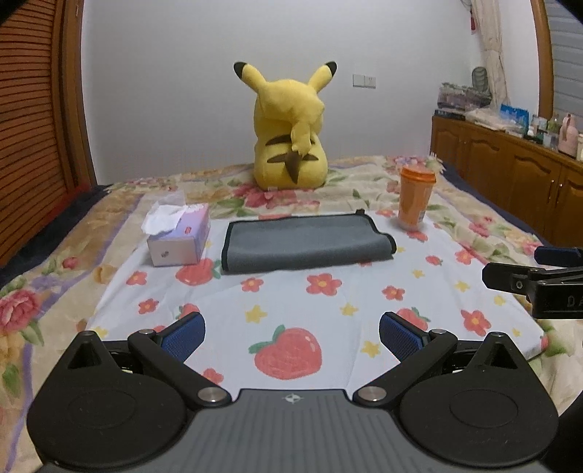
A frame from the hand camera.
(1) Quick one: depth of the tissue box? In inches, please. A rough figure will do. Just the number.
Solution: 16
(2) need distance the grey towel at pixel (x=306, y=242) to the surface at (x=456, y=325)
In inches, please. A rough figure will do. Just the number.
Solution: 11
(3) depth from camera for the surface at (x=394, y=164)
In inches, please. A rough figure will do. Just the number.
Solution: 41
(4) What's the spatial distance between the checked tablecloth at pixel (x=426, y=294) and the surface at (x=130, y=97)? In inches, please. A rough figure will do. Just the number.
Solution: not visible
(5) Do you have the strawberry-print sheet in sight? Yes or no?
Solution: yes
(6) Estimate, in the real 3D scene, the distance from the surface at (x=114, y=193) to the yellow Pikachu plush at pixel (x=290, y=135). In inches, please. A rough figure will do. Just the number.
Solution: 24
